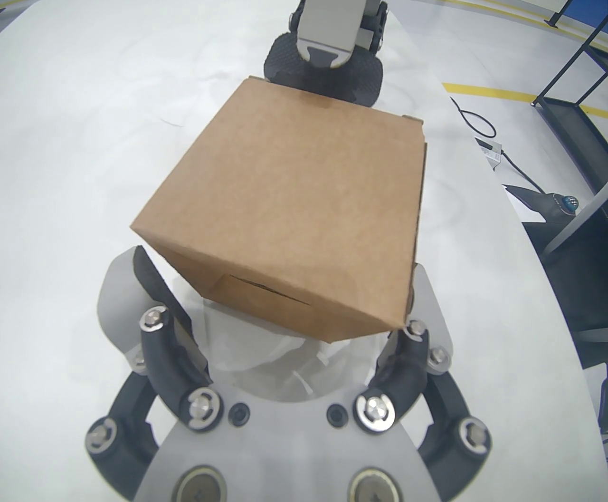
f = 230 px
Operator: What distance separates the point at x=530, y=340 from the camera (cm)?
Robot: about 13.8 centimeters
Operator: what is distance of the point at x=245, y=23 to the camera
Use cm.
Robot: about 26.3 centimeters
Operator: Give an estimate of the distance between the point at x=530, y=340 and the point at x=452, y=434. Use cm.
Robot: about 13.6 centimeters
